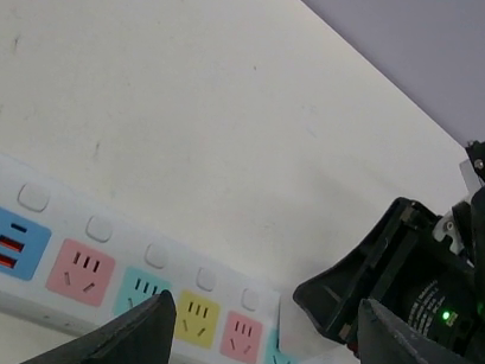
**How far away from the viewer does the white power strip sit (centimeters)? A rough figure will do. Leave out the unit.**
27

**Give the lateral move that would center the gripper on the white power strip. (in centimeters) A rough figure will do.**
14 to the left

